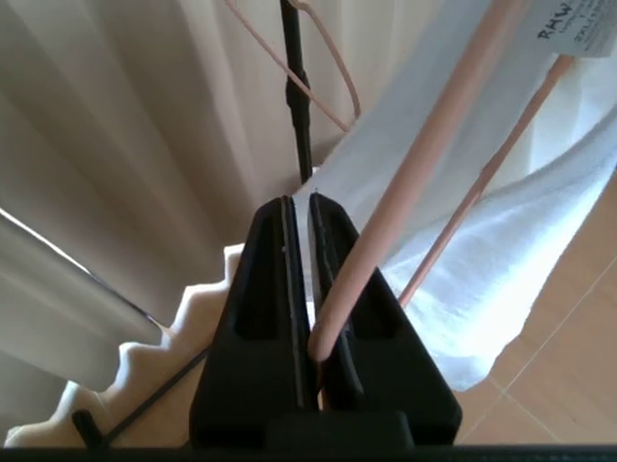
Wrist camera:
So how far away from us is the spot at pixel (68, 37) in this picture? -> 56.3 centimeters
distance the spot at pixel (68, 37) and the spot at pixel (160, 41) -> 14.6 centimeters
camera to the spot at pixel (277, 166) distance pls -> 113.6 centimeters
